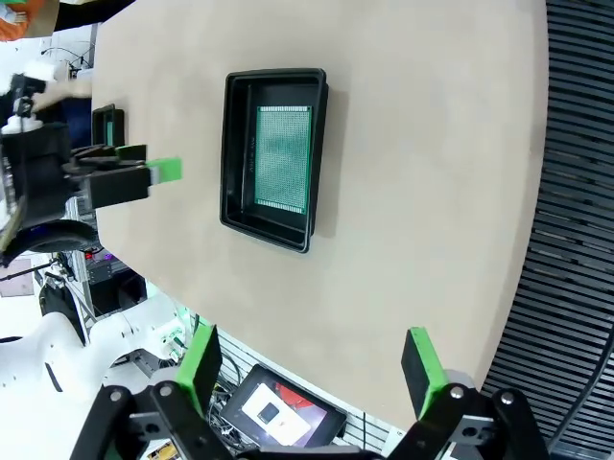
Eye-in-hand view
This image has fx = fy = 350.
Q: What depth does the camera see the pale-green BCB at <283, 158> at? [cm] Tell me briefly.
A: That's 38.7 centimetres.
Q: What is the distance between the long ribbed rack at <566, 220> and the pale-green BCB at <283, 158>, measured point to point? [cm] Tell me briefly.
A: I'd say 29.8 centimetres.
Q: What distance is the spot at pixel <353, 325> from the camera at? [cm] Tell me briefly.
A: Its depth is about 38.3 centimetres.
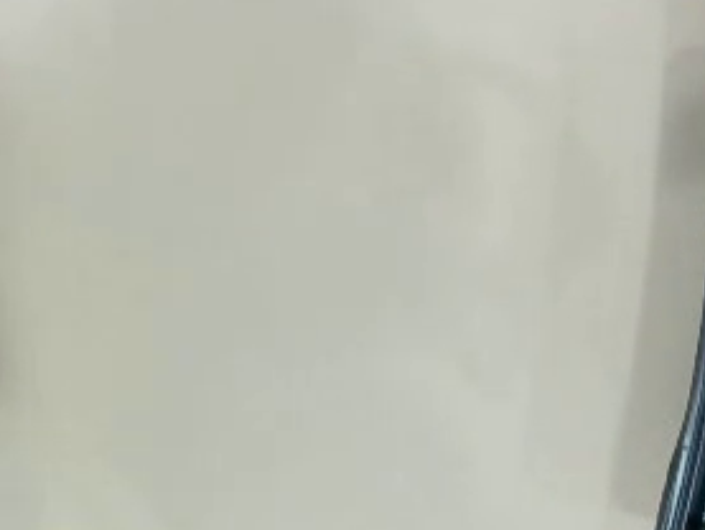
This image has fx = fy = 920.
Q: What depth does the camera see the spot at pixel <95, 286> at? [cm] Tell me briefly.
A: That's 39.1 centimetres.
Q: What is the distance between the spot at pixel <624, 335> and the spot at pixel <235, 273>, measured point to point? [cm] Tell me briefly.
A: I'd say 15.2 centimetres.
Q: What distance is the spot at pixel <624, 335> from the camera at? [cm] Tell me briefly.
A: Its depth is about 29.4 centimetres.
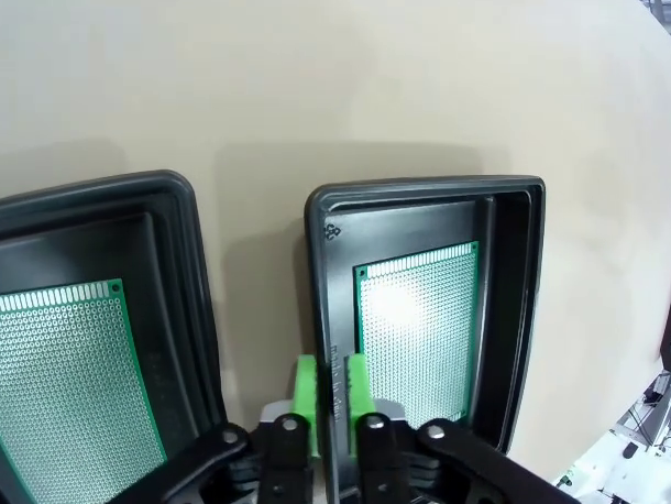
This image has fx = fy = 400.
Q: What depth does the camera see the spot at pixel <391, 429> at? [cm] Tell me briefly.
A: That's 10.2 centimetres.
Q: What is the distance between the spot at pixel <391, 429> and the BCBs at <417, 330>, measured point to point? [cm] Tell me briefly.
A: I'd say 8.9 centimetres.
Q: What distance is the BCBs at <417, 330> from the camera at? [cm] Tell me briefly.
A: Its depth is about 18.7 centimetres.
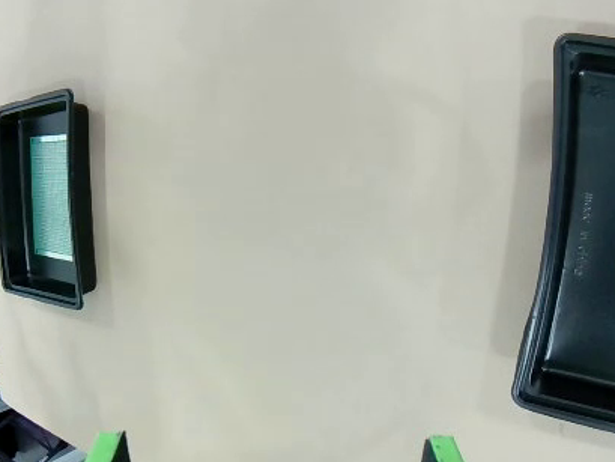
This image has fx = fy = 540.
Q: What depth does the camera see the spot at pixel <406, 318> at? [cm] Tell me briefly.
A: That's 32.0 centimetres.
Q: What is the distance between the spot at pixel <290, 315> and the spot at pixel <328, 378>, measured point to point? [cm] Tell me briefly.
A: I'd say 5.0 centimetres.
Q: What distance is the spot at pixel <74, 149> from the camera at? [cm] Tell me briefly.
A: Its depth is about 42.0 centimetres.
